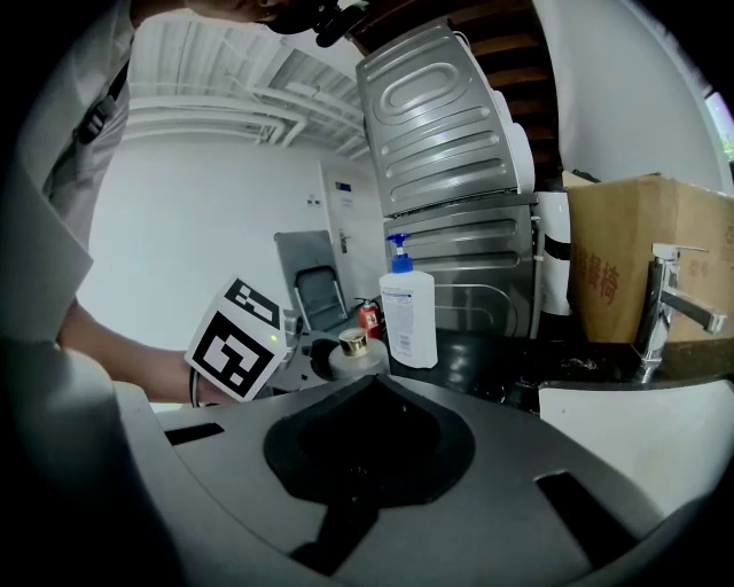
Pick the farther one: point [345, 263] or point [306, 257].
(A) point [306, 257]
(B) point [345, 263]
(B) point [345, 263]
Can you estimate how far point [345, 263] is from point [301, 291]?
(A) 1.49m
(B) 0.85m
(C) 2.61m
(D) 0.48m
(B) 0.85m
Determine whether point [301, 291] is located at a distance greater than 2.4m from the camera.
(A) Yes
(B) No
(B) No
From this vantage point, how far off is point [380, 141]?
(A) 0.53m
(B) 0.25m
(A) 0.53m
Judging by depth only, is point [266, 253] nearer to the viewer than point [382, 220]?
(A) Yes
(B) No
(A) Yes
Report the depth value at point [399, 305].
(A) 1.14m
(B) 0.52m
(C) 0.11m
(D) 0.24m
(D) 0.24m
